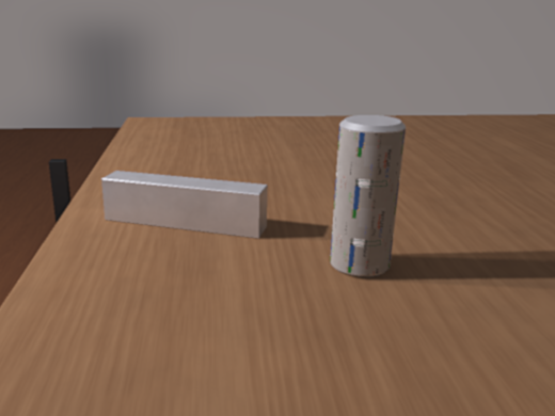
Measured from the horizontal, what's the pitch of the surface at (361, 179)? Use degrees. 90
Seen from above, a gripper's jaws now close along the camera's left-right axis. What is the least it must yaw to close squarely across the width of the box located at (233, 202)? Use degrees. 77
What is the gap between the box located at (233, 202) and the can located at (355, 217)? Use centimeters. 8.4
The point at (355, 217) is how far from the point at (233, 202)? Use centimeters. 14.2
